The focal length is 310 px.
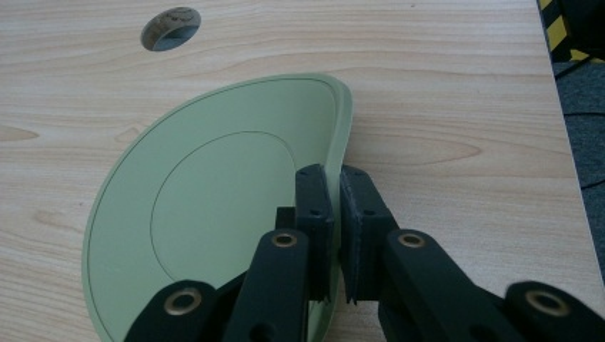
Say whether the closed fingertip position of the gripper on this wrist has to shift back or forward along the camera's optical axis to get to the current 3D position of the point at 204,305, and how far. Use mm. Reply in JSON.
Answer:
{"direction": "back", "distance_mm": 57}

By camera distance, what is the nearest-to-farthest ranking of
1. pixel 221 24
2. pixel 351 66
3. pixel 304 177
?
pixel 304 177 → pixel 351 66 → pixel 221 24

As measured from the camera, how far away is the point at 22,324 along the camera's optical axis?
0.495 ft

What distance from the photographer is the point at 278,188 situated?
0.478ft

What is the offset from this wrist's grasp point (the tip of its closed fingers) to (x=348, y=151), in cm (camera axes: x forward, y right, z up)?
(5.1, 1.6, 1.6)

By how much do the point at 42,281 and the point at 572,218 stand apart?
253mm

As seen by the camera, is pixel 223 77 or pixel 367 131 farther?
pixel 223 77

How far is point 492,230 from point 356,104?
3.62 inches

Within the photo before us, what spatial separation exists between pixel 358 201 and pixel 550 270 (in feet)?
0.323

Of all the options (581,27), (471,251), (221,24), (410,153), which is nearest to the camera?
(471,251)

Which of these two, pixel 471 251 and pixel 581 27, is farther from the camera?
pixel 581 27

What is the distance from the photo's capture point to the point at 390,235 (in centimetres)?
7.3

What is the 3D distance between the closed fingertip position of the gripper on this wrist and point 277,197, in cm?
3.6

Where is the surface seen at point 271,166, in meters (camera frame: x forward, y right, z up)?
(0.158, -0.015, 0.002)

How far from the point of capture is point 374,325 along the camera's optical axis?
12.5cm

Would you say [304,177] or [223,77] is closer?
[304,177]

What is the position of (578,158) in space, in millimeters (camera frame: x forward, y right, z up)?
(786, 706, 30)

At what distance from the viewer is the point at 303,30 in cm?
21.1

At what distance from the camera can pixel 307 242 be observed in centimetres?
7.0

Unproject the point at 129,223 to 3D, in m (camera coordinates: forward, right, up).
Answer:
(0.157, -0.088, -0.027)

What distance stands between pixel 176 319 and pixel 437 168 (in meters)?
0.133

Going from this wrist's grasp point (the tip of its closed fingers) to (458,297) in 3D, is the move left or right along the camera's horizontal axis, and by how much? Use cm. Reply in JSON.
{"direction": "right", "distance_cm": 1.8}

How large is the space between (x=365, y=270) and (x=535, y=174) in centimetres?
11.3

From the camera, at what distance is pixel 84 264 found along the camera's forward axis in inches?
5.70

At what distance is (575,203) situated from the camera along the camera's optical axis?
0.132 m

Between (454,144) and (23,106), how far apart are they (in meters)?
0.293

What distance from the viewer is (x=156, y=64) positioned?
222mm
